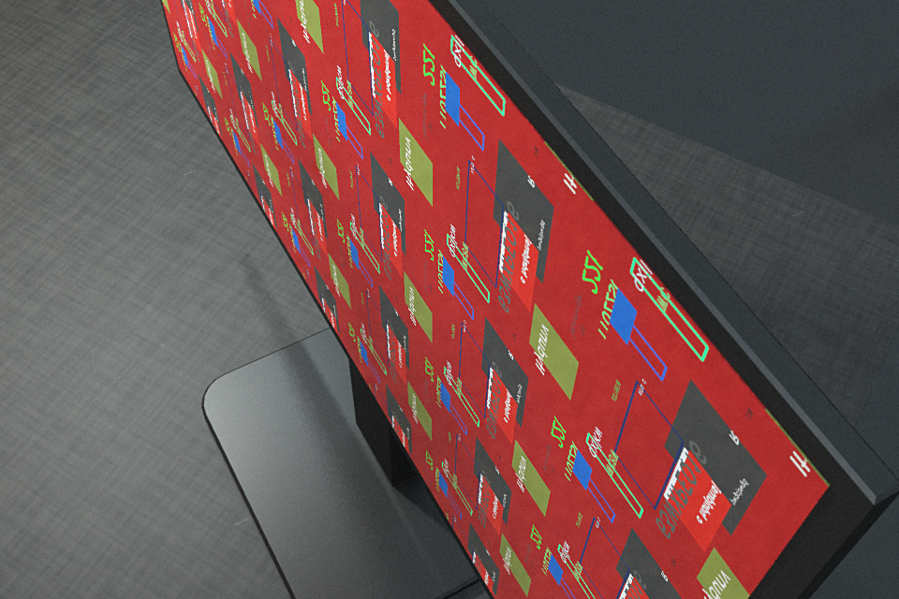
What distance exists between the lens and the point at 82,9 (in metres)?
0.997

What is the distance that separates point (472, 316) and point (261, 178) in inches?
11.46

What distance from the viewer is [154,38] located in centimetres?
97.5

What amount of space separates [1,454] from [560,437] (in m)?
0.522

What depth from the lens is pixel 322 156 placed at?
477mm

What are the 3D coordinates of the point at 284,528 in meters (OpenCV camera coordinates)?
(-0.108, 0.150, 0.693)

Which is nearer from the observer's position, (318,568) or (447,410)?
(447,410)

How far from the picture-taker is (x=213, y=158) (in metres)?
0.892

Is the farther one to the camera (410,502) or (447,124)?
(410,502)

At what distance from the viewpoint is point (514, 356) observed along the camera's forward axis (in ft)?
1.158

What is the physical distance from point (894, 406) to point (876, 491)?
4.871 ft

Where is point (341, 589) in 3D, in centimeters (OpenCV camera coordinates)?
(-6.8, 18.3, 67.0)

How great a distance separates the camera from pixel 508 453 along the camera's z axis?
0.404m

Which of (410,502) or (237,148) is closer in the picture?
(237,148)

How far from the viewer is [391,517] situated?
2.293 feet

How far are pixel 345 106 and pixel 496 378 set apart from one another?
0.123 meters

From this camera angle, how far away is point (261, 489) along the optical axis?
0.709 m

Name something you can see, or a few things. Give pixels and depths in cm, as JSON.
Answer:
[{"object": "monitor", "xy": [496, 335], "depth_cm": 36.1}]
